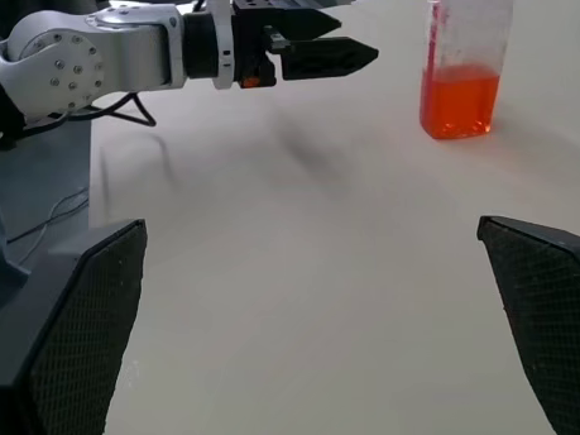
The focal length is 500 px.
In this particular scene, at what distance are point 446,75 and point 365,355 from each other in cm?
22.1

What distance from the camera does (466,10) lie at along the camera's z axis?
0.34 m

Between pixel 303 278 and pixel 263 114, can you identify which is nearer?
pixel 303 278

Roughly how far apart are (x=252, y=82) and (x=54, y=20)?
140mm

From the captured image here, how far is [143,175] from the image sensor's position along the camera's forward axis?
1.313 ft

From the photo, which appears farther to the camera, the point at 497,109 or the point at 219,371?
the point at 497,109

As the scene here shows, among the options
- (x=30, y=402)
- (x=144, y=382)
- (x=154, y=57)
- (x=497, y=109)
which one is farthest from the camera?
(x=497, y=109)

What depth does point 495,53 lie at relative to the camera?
0.36 meters

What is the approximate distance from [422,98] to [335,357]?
236 mm

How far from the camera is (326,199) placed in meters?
0.36

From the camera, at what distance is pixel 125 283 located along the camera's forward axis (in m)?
0.09

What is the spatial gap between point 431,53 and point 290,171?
136mm

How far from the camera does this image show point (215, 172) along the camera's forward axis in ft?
1.29

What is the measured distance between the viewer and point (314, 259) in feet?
1.02

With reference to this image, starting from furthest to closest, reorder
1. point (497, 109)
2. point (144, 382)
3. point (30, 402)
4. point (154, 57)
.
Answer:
point (497, 109) → point (154, 57) → point (144, 382) → point (30, 402)

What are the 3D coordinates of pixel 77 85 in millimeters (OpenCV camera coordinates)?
(-141, -88, 317)

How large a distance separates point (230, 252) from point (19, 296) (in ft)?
0.84

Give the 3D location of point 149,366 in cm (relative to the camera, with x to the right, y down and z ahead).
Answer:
(-7.4, 7.8, 26.1)

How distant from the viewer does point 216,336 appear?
273mm

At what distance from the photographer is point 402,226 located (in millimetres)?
331

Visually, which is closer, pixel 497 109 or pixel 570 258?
pixel 570 258

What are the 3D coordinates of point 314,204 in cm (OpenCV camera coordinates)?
(1.7, -0.9, 35.6)
